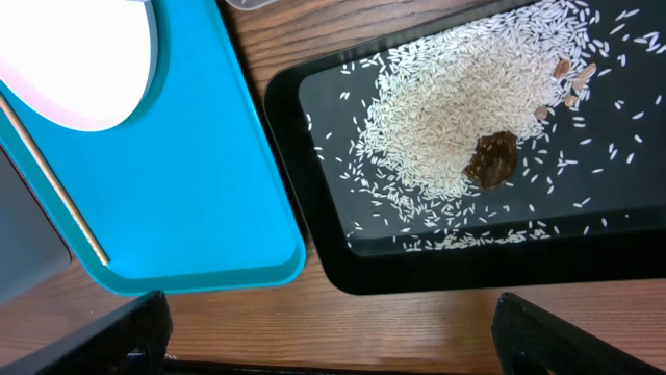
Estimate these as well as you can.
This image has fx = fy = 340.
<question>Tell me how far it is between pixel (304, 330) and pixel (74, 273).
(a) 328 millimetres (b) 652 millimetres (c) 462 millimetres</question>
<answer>(a) 328 millimetres</answer>
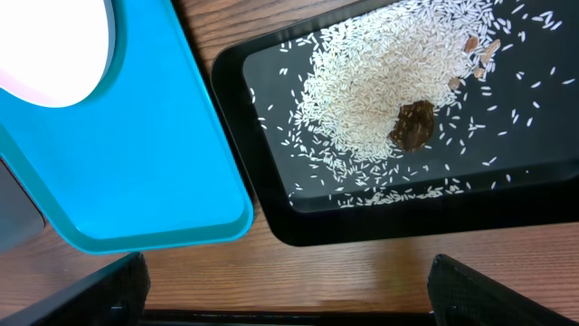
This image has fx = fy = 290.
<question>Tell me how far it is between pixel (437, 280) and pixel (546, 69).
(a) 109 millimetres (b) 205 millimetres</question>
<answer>(b) 205 millimetres</answer>
